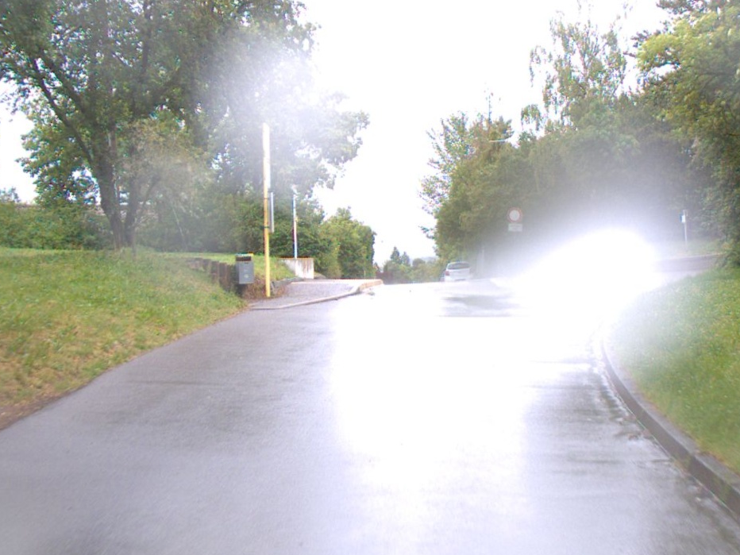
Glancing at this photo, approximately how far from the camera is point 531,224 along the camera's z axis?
180ft

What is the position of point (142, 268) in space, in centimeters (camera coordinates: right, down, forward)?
(-383, -15, 2173)

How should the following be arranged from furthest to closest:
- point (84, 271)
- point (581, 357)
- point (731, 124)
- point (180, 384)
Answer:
point (731, 124) → point (84, 271) → point (581, 357) → point (180, 384)

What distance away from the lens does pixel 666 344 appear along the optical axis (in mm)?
13321

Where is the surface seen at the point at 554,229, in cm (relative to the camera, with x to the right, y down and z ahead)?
(809, -203, 5594)

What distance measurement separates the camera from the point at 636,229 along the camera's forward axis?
56.6 meters

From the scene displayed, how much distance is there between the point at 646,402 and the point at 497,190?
155ft

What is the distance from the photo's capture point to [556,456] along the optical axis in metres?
8.50

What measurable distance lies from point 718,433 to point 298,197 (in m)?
36.7

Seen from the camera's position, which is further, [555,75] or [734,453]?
[555,75]

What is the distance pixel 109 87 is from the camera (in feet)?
85.6

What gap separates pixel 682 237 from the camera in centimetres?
4820

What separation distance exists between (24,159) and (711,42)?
3273 cm

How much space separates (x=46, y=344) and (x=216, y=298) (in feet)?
27.9

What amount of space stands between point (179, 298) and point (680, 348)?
9.63m

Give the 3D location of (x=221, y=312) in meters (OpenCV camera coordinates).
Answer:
(-2.33, 0.52, 20.35)

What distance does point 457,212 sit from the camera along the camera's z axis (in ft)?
220

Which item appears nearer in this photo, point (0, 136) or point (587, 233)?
point (0, 136)

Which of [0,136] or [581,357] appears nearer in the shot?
[581,357]

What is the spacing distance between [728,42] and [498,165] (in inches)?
1357

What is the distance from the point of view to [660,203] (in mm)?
55874

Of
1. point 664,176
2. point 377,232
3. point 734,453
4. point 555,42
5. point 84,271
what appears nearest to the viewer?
point 734,453

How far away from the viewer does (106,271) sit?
20.6 m
